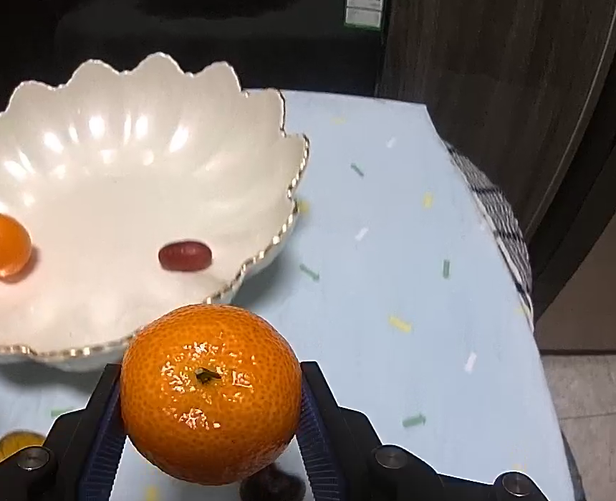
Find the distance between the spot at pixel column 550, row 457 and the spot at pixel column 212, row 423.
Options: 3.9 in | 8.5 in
8.5 in
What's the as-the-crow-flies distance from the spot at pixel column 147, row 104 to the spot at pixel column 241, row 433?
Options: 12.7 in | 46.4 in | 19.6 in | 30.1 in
12.7 in
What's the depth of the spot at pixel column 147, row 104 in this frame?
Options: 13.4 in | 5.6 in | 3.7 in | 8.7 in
13.4 in
